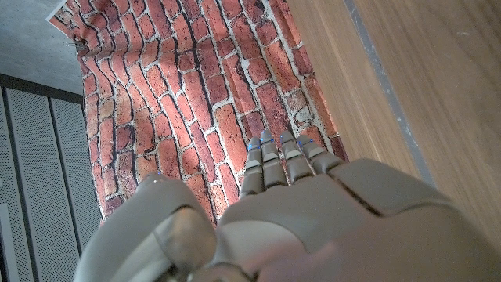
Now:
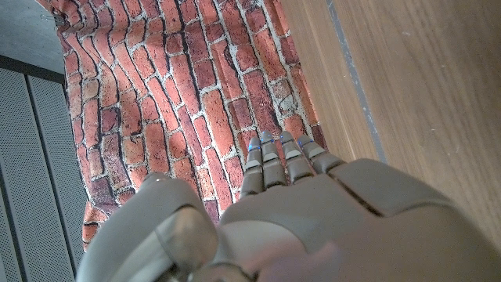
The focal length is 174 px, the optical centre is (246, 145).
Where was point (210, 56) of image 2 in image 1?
[222, 71]
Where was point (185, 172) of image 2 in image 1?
[199, 189]
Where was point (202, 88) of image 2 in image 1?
[214, 103]
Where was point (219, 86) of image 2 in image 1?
[232, 100]
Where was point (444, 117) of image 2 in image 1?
out of view
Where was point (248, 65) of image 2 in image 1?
[261, 78]
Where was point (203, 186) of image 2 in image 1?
[216, 203]
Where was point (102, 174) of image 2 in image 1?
[116, 193]
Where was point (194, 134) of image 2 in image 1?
[207, 149]
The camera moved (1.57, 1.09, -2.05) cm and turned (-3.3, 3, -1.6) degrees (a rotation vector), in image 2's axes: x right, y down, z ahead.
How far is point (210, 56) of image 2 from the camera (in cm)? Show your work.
Same point in image 1: (222, 71)
Lens distortion: small, but non-square pixels can throw off triangulation
Estimated depth ≈ 55.4 cm
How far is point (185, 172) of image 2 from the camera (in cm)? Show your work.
Same point in image 1: (199, 189)
Lens distortion: small
With the camera's turn undone = (199, 189) rotated by (3.3, -3, 1.6) degrees = (189, 178)
Parallax in y = 178 - 172 = 6 px, too small to triangulate
Estimated depth ≈ 58.7 cm
